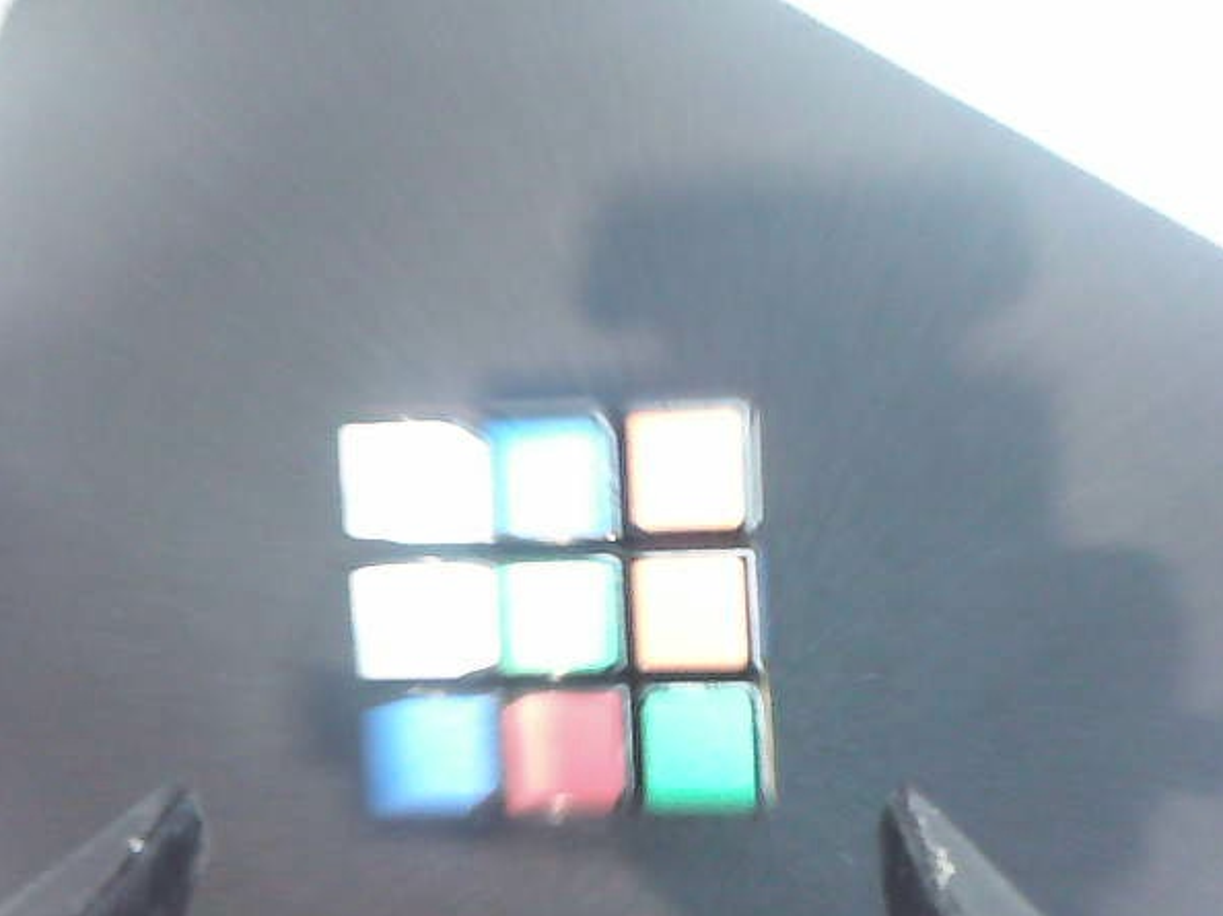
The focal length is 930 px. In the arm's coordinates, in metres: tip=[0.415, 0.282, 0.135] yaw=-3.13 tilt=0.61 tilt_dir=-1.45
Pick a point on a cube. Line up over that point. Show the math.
Cube: at (556, 610)
Spot straight below the gripper: (598, 725)
Error right in the picture ≈ -0.007 m
Error up in the picture ≈ 0.017 m
Picture right, in the arm's axes = (cos(yaw), sin(yaw)) = (cos(-3.13), sin(-3.13)) = (-1.000, -0.012)
Picture up, in the arm's axes = (-sin(yaw), cos(yaw)) = (0.012, -1.000)
Move = error right × picture right + error up × picture up = -0.007 × (-1.000, -0.012) + 0.017 × (0.012, -1.000) = (0.007, -0.017) m
Goal = tip + move = (0.415, 0.282) + (0.007, -0.017) = (0.422, 0.265) m
Length of the move = √(0.007² + (-0.017)²) = 0.018 m
Lined up before moving (within 0.02 m)? 0.018 < 0.02, so yes
